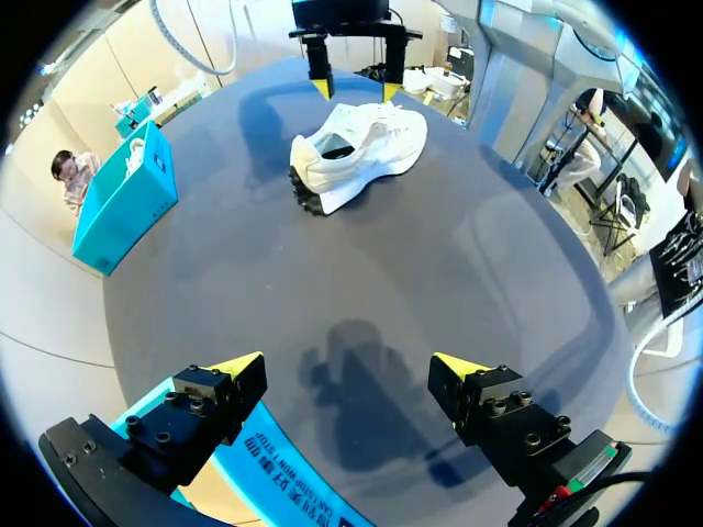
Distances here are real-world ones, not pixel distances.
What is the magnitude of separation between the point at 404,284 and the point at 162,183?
513mm

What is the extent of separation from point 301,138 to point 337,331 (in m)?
0.253

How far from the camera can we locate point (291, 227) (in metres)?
0.351

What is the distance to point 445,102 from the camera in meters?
1.712

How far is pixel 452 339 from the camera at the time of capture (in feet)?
0.900

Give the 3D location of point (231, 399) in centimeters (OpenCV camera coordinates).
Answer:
(-4.4, 4.9, 6.9)

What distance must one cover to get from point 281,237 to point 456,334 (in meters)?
0.289

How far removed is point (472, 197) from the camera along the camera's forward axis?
0.354 m

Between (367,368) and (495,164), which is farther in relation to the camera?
(495,164)

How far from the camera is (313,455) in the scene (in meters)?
0.227

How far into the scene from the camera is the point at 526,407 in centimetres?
5.1

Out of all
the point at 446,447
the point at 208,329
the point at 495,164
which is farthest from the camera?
the point at 495,164

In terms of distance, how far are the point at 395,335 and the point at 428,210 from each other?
202 millimetres

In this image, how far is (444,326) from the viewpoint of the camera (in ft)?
0.924

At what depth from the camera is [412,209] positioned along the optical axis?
35.0cm

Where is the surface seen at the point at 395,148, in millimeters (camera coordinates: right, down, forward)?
(75, -194, 334)

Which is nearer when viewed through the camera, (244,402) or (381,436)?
(244,402)

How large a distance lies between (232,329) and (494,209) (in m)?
0.470

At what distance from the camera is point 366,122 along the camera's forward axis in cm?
29.9

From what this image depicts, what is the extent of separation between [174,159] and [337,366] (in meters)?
0.694

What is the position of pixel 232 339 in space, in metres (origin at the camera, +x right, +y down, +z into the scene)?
(-0.167, 0.101, 0.291)

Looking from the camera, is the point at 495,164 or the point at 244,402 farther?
the point at 495,164

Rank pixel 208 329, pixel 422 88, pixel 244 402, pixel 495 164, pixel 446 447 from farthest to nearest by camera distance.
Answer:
pixel 422 88 → pixel 495 164 → pixel 208 329 → pixel 446 447 → pixel 244 402
